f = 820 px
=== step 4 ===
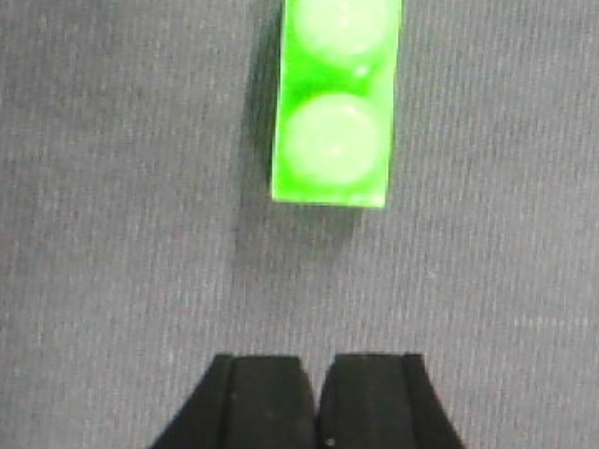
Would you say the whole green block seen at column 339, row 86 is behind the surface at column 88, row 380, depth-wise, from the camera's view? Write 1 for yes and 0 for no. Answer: 0
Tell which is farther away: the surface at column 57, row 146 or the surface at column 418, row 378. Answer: surface at column 57, row 146
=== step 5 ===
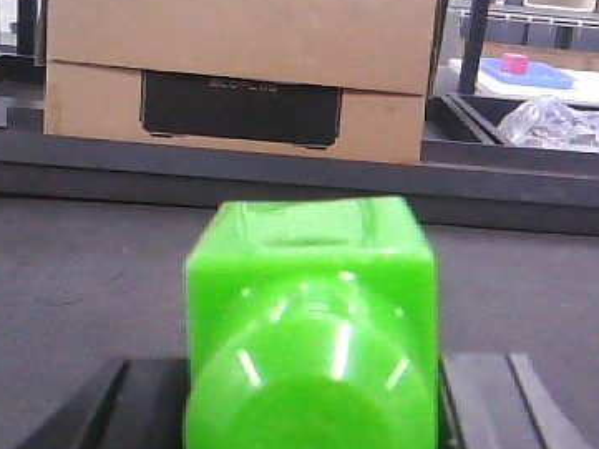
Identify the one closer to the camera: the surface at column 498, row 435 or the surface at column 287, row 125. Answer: surface at column 498, row 435
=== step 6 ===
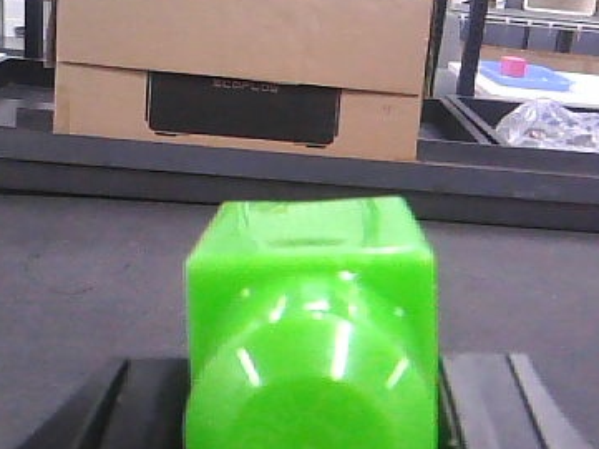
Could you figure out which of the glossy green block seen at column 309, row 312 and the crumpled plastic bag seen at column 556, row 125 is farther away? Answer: crumpled plastic bag
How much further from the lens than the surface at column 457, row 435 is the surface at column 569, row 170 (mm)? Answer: 1242
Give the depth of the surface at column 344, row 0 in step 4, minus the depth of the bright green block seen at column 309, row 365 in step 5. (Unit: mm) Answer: 111
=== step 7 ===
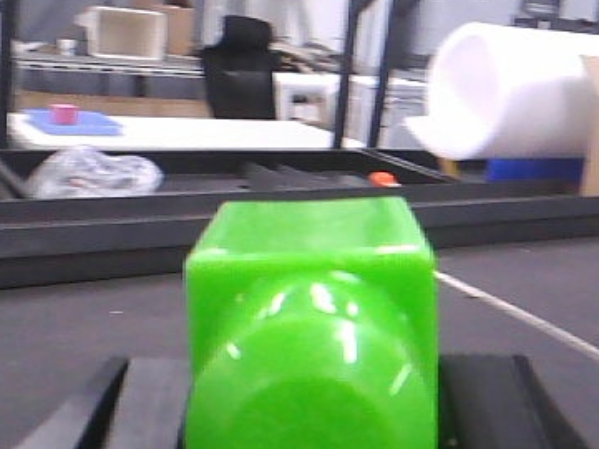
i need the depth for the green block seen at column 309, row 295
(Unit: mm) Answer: 103
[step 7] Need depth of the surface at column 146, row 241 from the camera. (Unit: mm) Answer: 1084
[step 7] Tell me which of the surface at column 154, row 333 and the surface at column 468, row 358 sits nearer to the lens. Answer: surface at column 468, row 358
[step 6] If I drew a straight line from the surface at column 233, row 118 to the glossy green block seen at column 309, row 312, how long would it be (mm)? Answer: 930
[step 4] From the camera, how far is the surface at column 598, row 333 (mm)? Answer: 249
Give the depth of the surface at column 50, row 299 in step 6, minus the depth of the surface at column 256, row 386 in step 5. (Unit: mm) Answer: 673
